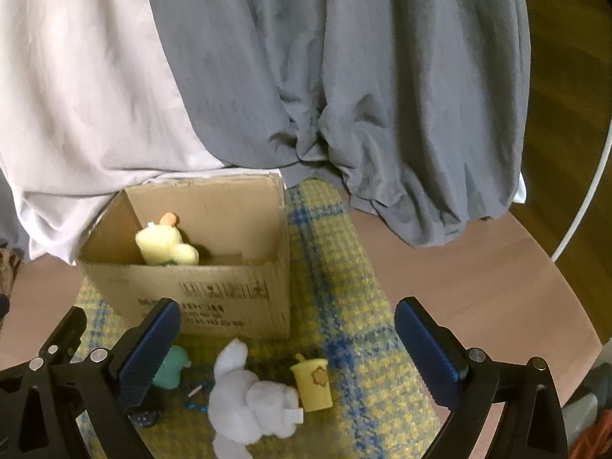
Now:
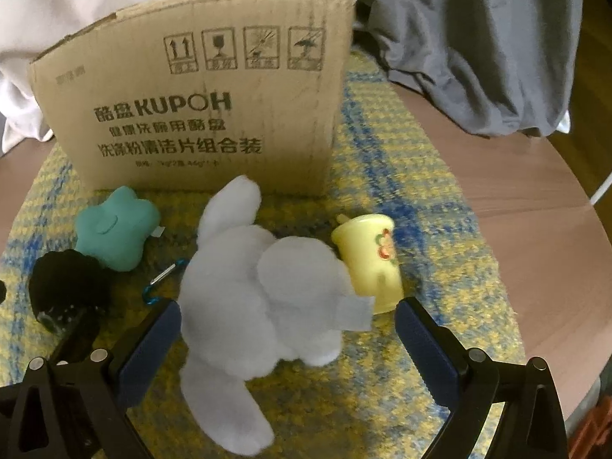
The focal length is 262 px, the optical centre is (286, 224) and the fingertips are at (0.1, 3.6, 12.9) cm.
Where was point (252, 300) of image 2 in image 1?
[245, 411]
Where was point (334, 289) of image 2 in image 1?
[283, 406]
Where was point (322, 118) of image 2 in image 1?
[275, 314]
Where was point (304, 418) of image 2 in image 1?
out of view
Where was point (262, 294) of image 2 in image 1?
[250, 409]
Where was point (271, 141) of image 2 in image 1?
[249, 322]
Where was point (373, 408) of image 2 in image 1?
out of view
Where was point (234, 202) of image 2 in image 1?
[232, 356]
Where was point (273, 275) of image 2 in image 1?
[254, 401]
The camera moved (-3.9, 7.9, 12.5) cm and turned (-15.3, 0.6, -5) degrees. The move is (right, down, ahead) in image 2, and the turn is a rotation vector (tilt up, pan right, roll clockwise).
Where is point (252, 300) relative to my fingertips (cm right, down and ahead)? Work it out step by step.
Same point in image 1: (245, 411)
Lens distortion: too large to triangulate
Depth ≈ 10.9 cm
Right of the camera ≈ -1.5 cm
Down from the camera ≈ 3.3 cm
Offset = (right, down, depth) - fingertips = (-1.5, 3.3, 10.9) - (0.1, 3.6, 12.9) = (-1.6, -0.3, -2.0) cm
Would closing now pinch that exact spot? yes
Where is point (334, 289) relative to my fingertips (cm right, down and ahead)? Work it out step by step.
Same point in image 1: (283, 406)
Lens distortion: too large to triangulate
Depth ≈ 11.3 cm
Right of the camera = (x - centre x) * depth / focal length = (334 - 286) * 11.3 / 262 = 2.1 cm
Down from the camera = (y - centre y) * depth / focal length = (289 - 224) * 11.3 / 262 = 2.8 cm
Offset = (right, down, depth) - fingertips = (2.1, 2.8, 11.3) - (0.1, 3.6, 12.9) = (2.0, -0.8, -1.6) cm
Would closing now pinch that exact spot? maybe
